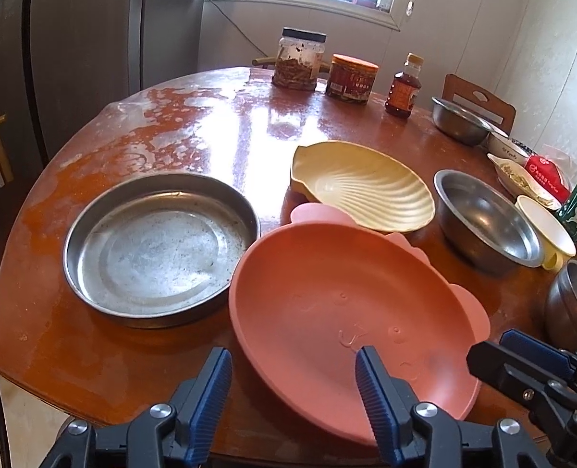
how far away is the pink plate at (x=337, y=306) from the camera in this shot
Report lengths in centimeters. about 18.0 cm
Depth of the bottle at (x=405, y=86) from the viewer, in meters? about 0.538 m
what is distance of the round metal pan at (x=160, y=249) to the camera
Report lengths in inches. about 7.7 in
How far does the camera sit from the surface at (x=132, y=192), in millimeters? about 220 mm
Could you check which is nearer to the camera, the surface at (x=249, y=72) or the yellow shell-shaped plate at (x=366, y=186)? the yellow shell-shaped plate at (x=366, y=186)
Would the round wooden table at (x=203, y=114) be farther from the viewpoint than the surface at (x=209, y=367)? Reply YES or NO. YES
